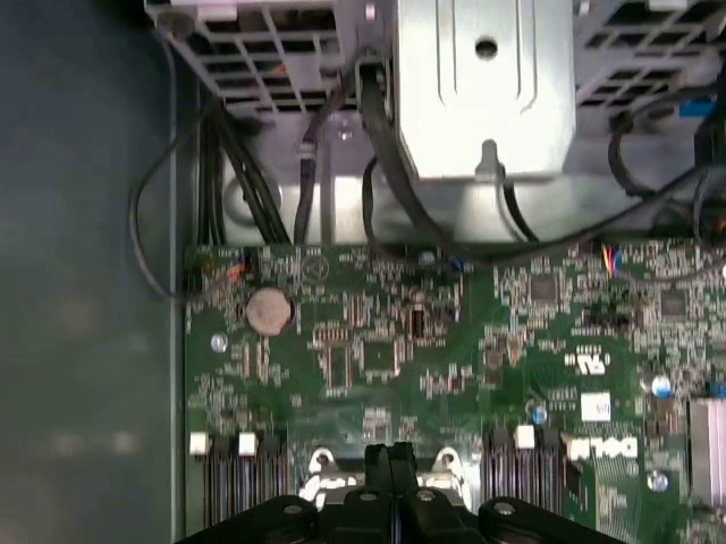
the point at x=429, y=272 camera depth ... 203 millimetres.
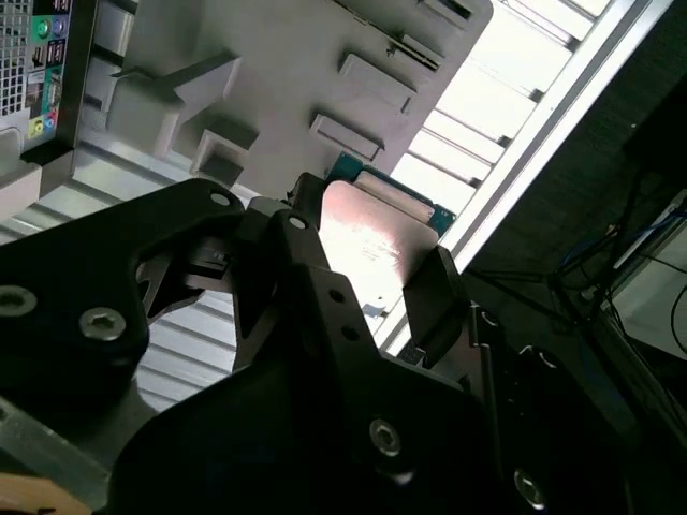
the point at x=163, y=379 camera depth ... 497 millimetres.
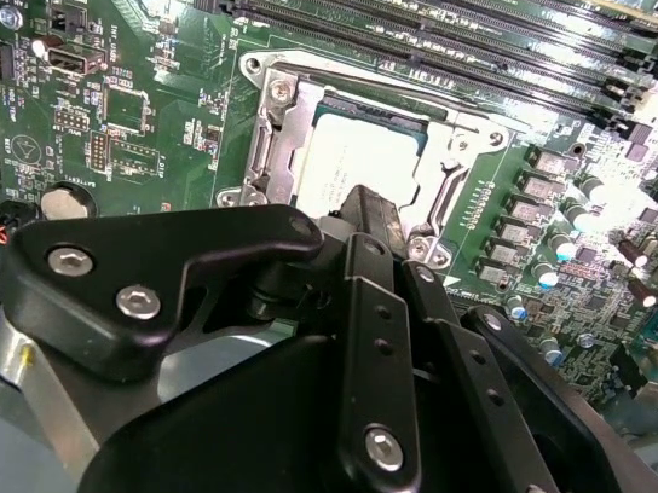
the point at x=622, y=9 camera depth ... 155 millimetres.
